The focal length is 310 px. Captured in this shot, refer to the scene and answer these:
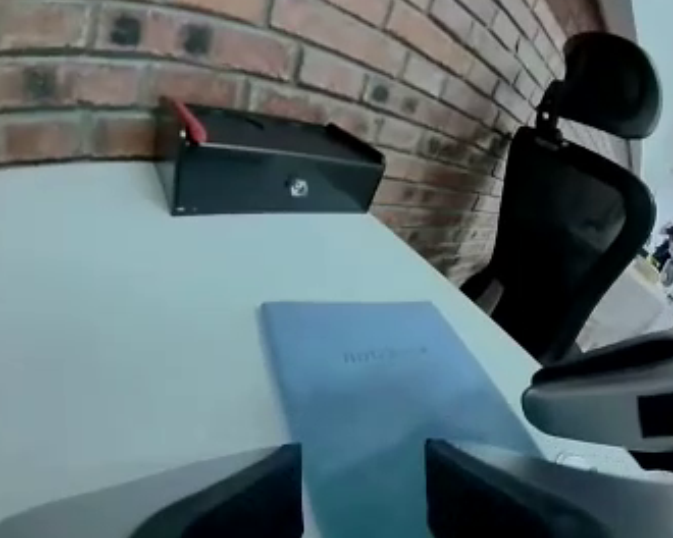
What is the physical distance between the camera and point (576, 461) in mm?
168

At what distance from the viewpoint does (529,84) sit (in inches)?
26.00

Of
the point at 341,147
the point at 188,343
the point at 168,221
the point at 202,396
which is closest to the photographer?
the point at 202,396

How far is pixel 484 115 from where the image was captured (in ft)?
2.113

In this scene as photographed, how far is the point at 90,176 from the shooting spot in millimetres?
281

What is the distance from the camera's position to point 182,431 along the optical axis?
5.02 inches

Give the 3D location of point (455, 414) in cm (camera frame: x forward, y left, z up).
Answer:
(18.1, -7.8, -9.6)

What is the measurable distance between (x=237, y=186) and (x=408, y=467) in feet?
0.876

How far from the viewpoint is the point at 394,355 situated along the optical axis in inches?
8.34

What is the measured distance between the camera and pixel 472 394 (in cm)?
20.0

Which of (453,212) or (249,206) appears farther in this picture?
(453,212)

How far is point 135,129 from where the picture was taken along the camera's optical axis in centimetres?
31.7

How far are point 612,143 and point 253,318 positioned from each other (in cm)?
223.1

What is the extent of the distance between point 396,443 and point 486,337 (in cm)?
16.1

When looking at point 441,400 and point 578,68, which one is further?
point 578,68

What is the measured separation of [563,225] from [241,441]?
2.185ft

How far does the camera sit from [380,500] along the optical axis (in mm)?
124

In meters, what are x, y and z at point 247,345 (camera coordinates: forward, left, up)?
(0.181, 0.054, -0.046)

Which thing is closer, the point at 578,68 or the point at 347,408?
the point at 347,408

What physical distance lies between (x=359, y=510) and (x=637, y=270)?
1.878 m

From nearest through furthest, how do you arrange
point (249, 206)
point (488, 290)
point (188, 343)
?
point (188, 343)
point (249, 206)
point (488, 290)

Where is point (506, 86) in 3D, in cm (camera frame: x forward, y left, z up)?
(62.3, -39.6, 44.7)

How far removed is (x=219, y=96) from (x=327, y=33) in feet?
0.548
